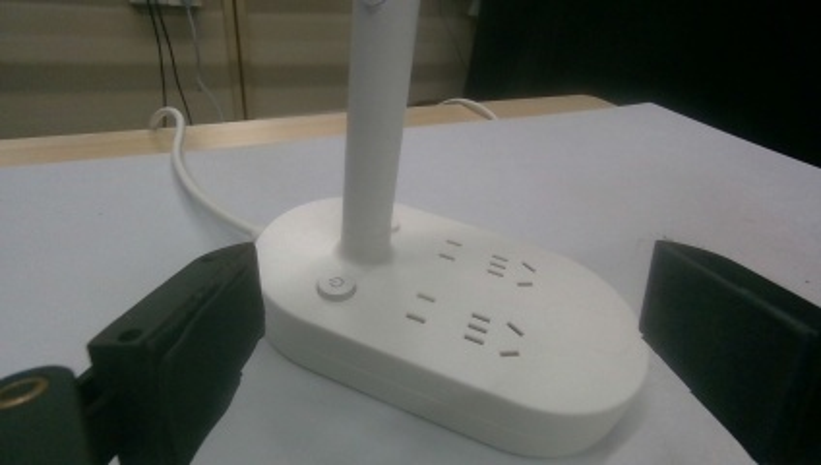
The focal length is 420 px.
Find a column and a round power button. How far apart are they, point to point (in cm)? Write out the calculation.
Column: pixel (378, 126), depth ≈ 15.5 cm
Round power button: pixel (335, 287), depth ≈ 17.2 cm
Difference in the image plane ≈ 6.4 cm
Depth difference = 17.2 - 15.5 = 1.7 cm
Total distance = √(difference in the image plane² + depth difference²) = √(6.4² + 1.7²) = 6.6 cm
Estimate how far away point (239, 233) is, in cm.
24.3
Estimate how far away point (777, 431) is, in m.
0.064
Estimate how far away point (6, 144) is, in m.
0.328
